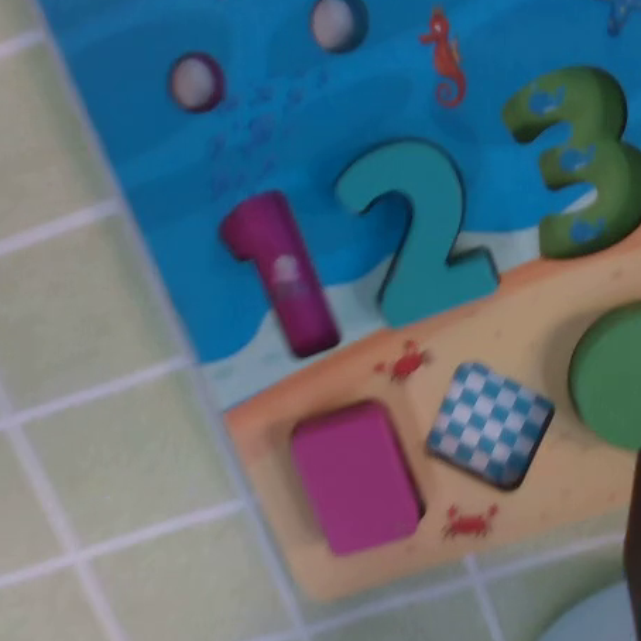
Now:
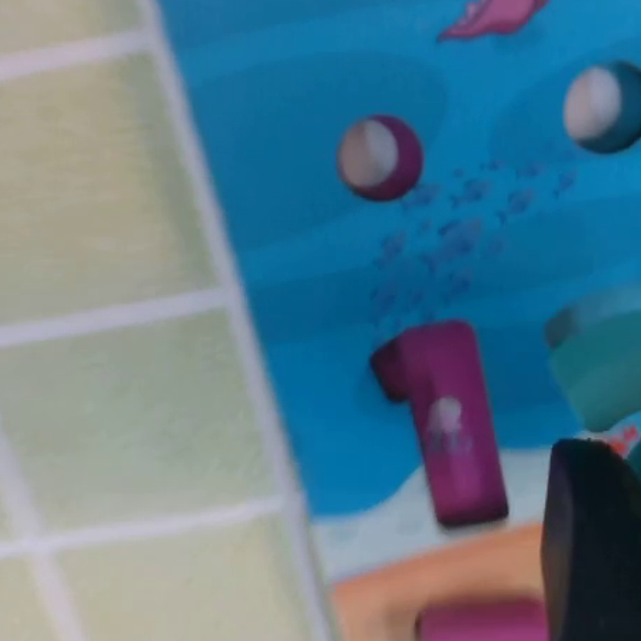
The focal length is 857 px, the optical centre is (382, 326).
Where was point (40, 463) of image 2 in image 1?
[9, 351]
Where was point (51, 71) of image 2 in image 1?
out of view
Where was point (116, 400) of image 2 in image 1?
[55, 296]
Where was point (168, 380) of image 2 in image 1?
[89, 276]
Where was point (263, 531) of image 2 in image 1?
[175, 385]
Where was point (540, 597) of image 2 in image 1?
[375, 399]
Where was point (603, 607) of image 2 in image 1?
on the gripper
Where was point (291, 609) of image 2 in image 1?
[205, 444]
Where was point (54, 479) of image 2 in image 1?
[21, 362]
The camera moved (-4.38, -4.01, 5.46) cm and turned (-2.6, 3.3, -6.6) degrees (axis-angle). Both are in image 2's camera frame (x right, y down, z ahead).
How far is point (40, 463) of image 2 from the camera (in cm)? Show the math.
In image 1: (9, 351)
Lens distortion: small
Without the rotation = (9, 351) rotated by (2.6, -3.3, 6.6) degrees = (-50, 265)
Shift in y = 265 - 463 = -198 px
Pixels from centre = 265 - 326 = -61 px
Depth = (focal length * move down - pixels from centre * move ahead) / shift = (857 * (-4.01) - (-61) * 5.46) / (-198) = (-3436.57 - (-333.06)) / (-198) = -3103.51 / (-198) = 15.7 cm
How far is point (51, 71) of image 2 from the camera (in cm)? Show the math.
In image 1: out of view, so can't triangulate
Depth by eye ~ 13.4 cm
